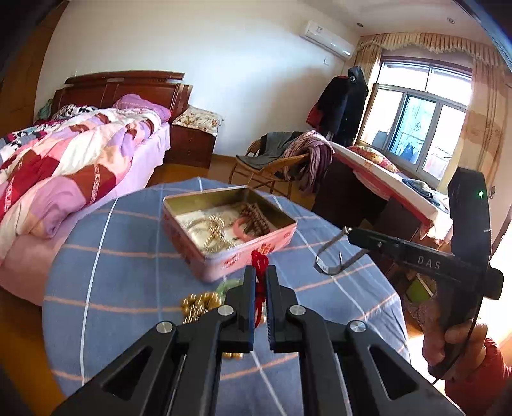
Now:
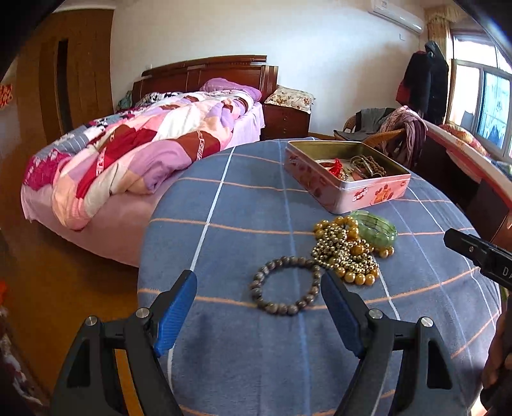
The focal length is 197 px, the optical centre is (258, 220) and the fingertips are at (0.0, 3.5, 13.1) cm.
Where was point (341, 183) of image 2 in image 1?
[205, 257]
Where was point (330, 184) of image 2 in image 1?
[196, 257]
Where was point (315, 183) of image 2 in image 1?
[184, 251]
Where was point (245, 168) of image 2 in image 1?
[124, 228]
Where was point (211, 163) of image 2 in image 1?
[92, 224]
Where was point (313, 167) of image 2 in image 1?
[182, 235]
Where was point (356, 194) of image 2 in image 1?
[226, 262]
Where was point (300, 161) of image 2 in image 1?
[171, 224]
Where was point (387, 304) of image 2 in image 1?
[257, 375]
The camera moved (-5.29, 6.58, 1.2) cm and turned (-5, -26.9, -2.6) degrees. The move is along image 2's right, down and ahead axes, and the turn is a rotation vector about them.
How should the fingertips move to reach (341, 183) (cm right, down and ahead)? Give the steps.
Match in image 1: (205, 257)
Lens distortion: too large to triangulate
Depth by eye ≈ 21.5 cm
Right of the camera ≈ 9.8 cm
Down from the camera ≈ -4.4 cm
From the fingertips = (right, down, depth) - fingertips = (9.8, -4.4, 21.5) - (0.0, 3.5, 13.1) = (9.8, -7.9, 8.4) cm
Would closing now pinch that exact spot? no
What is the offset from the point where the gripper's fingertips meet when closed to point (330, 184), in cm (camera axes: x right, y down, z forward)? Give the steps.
Match in image 1: (196, 257)
Lens distortion: small
With the camera's turn undone = (196, 257) rotated by (5, 26.9, 2.6) degrees = (290, 238)
Disparity in y = 238 - 184 = 54 px
Pixels from centre = 238 - 220 = 18 px
Depth = (focal length × move down - pixels from centre × move ahead) / disparity = (197 × 6.58 - 18 × 1.2) / 54 = (1296.26 - 21.6) / 54 = 1274.66 / 54 = 23.6 cm
Right of the camera ≈ 9.2 cm
Down from the camera ≈ -4.6 cm
From the fingertips = (right, down, depth) - fingertips = (9.2, -4.6, 23.6) - (0.0, 3.5, 13.1) = (9.2, -8.1, 10.5) cm
Would closing now pinch that exact spot? no
